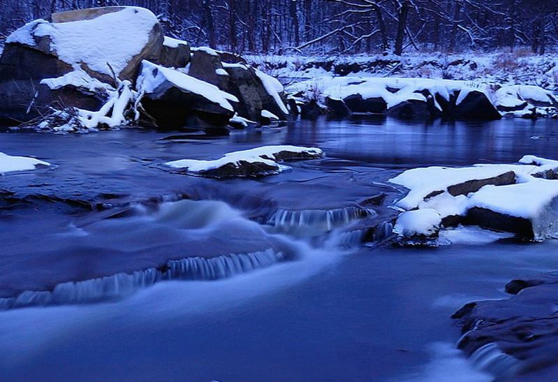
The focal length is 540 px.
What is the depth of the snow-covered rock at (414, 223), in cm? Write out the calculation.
Endpoints: (394, 223), (441, 222)
Physical size ≈ 38.1 cm
Size in the image = √((441 - 394)² + (223 - 222)²) = 47 px
Distance from the camera = focal length · physical size / size in the image = 540 · 38.1 / 47 = 437.7 cm
